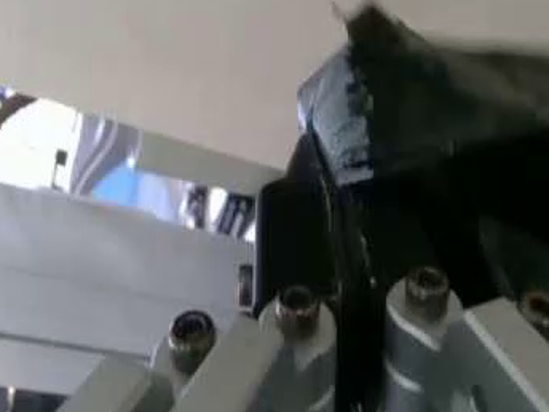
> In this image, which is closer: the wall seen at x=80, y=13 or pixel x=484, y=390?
pixel x=484, y=390
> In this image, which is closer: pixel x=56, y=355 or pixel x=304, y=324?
pixel x=304, y=324
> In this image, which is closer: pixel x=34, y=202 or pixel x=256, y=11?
pixel x=256, y=11
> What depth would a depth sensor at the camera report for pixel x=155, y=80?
0.714 m
